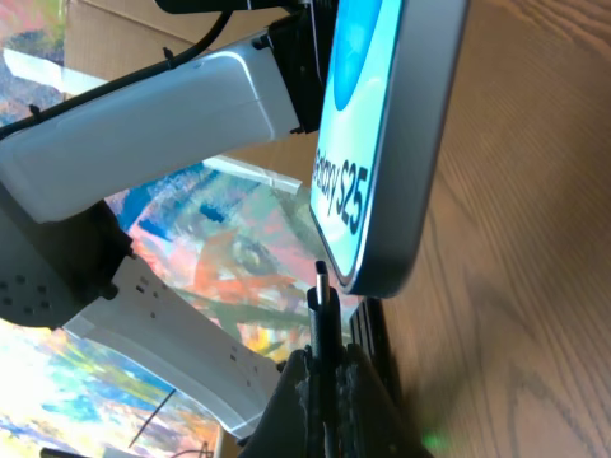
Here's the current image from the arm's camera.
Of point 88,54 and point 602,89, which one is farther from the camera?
point 88,54
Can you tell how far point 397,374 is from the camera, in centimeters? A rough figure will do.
50
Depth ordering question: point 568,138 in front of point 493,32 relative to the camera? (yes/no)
yes
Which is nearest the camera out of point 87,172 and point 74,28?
point 87,172
